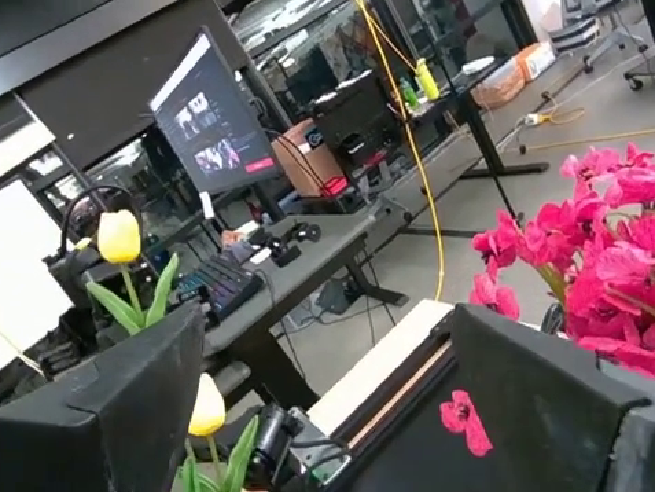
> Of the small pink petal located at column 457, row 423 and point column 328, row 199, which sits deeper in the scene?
point column 328, row 199
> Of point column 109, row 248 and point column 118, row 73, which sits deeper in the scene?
point column 118, row 73
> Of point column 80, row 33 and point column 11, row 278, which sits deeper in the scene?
point column 80, row 33
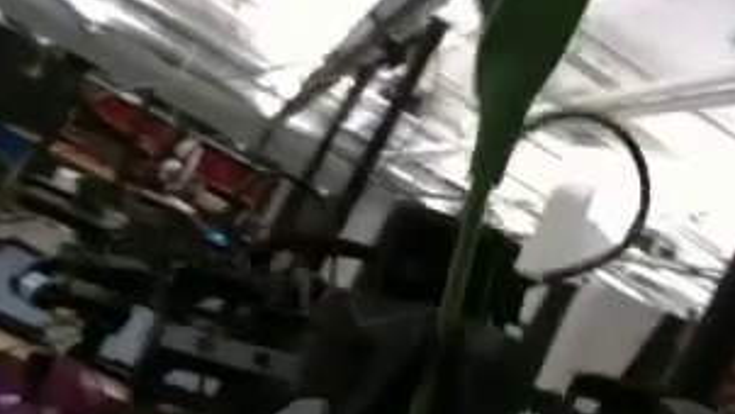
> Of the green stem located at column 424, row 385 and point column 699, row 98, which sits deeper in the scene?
point column 699, row 98
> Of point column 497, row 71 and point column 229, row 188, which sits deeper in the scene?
point column 229, row 188
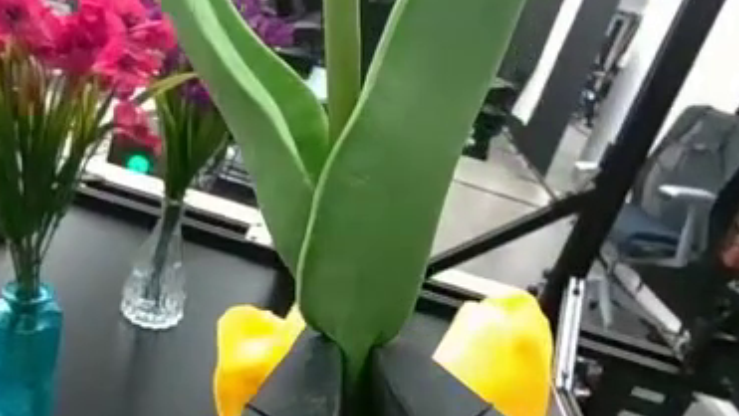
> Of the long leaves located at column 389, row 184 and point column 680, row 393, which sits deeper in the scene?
point column 680, row 393
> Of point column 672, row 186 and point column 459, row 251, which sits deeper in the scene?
point column 672, row 186
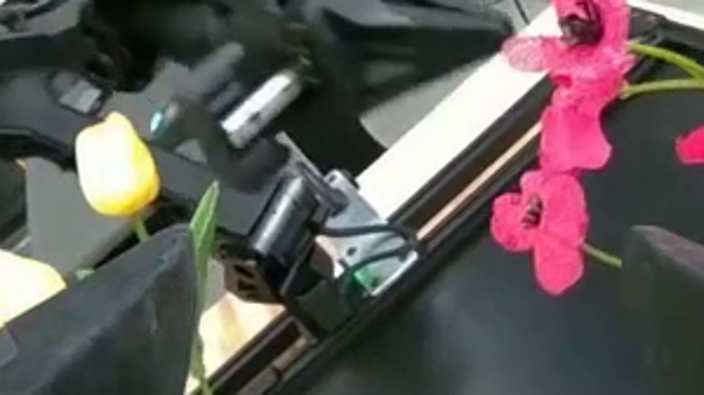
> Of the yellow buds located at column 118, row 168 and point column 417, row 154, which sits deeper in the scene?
point column 417, row 154
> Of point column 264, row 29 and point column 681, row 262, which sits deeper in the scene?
point column 264, row 29
